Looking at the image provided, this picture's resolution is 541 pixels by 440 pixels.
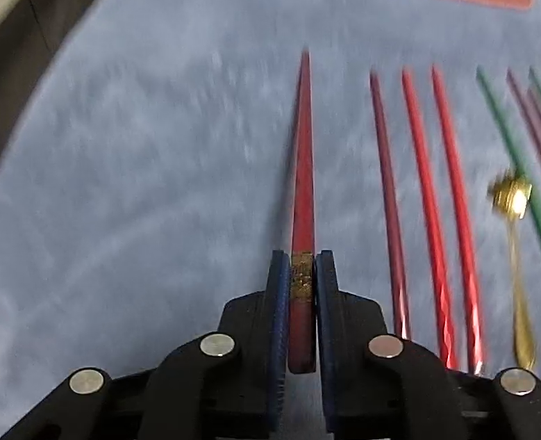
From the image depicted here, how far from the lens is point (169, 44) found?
28.2 centimetres

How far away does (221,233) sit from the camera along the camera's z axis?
0.227m

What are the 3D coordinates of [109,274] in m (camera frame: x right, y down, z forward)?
(-0.085, 0.031, 0.216)

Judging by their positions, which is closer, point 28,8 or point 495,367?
point 495,367

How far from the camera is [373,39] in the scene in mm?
289

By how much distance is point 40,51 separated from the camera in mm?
354

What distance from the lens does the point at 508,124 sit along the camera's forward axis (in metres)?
0.260

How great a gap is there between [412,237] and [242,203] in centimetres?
9.6

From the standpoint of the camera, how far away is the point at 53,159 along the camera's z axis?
243 mm

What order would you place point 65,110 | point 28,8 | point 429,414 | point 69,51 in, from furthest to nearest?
1. point 28,8
2. point 69,51
3. point 65,110
4. point 429,414

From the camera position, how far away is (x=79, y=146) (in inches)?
9.71

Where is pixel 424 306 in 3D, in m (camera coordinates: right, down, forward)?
(0.080, 0.048, 0.212)

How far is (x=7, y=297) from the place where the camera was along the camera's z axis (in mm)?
207

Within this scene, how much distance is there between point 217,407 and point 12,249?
208mm

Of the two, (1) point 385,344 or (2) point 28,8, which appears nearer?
(1) point 385,344

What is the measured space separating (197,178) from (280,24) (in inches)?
5.51

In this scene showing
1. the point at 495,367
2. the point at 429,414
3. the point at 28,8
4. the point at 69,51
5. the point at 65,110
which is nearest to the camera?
the point at 429,414

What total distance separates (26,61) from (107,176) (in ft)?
0.667

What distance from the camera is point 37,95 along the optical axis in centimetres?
26.4

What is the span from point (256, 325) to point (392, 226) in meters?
0.157

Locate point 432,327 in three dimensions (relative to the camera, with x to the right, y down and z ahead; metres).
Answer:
(0.082, 0.058, 0.207)

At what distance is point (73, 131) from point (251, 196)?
125mm

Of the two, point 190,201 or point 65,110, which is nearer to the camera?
point 190,201
